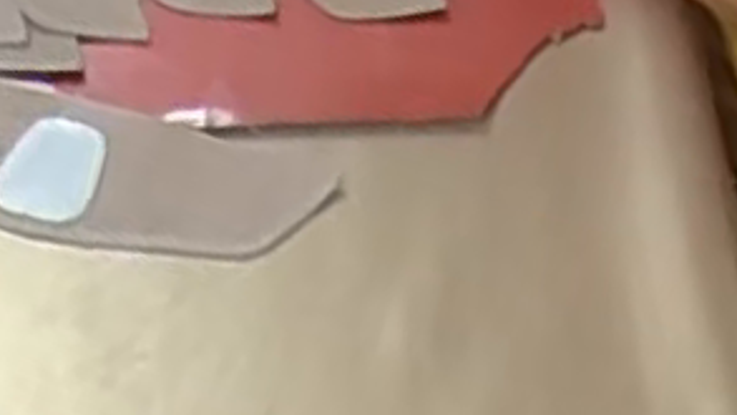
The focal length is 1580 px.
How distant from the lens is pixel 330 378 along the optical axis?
0.47 m

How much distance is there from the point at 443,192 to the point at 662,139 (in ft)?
0.26

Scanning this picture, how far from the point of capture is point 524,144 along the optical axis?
1.704 feet

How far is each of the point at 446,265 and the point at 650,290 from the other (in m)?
0.06

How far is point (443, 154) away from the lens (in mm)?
521

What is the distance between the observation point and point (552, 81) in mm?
540

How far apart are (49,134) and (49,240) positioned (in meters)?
0.04

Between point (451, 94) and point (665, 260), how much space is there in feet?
0.32

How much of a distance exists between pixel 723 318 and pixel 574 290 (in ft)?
0.15

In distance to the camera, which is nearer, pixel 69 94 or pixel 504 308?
pixel 504 308

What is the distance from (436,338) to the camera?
0.48m

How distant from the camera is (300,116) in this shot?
544 mm

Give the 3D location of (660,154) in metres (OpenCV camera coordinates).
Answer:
(0.096, -0.018, 0.524)

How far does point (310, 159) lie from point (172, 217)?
50 millimetres

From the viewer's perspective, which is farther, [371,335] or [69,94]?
[69,94]

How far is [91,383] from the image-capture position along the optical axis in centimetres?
47.3

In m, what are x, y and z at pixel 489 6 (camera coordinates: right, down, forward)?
(0.043, -0.072, 0.563)

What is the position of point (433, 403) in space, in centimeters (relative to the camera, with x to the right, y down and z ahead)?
(1.9, 5.8, 47.0)

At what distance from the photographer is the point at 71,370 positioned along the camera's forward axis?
1.561ft

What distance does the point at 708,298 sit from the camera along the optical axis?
0.49 m
